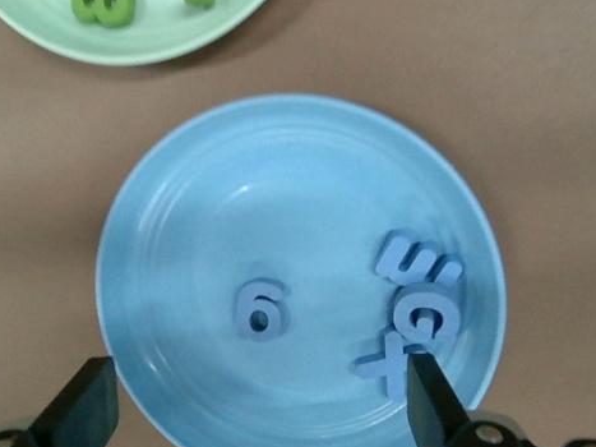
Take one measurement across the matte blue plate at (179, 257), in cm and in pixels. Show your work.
True size: about 19.7 cm
Opposite edges: (96, 290), (504, 290)
Size in pixels = 504 - 96 = 408 px
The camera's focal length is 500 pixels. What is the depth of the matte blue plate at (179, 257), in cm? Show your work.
Depth = focal length * true size / size in pixels = 500 * 19.7 / 408 = 24.1 cm
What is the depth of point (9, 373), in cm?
29.9
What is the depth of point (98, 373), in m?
0.13
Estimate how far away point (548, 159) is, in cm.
23.5
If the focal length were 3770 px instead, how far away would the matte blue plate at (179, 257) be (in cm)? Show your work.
Depth = focal length * true size / size in pixels = 3770 * 19.7 / 408 = 182.0 cm
